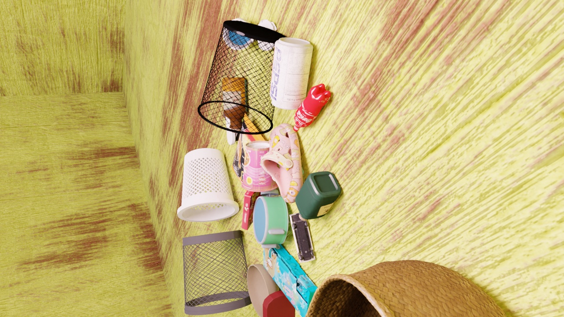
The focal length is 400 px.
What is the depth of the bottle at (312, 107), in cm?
83.8
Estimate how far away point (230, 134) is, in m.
1.24
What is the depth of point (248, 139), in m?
1.13
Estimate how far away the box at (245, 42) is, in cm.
101.4
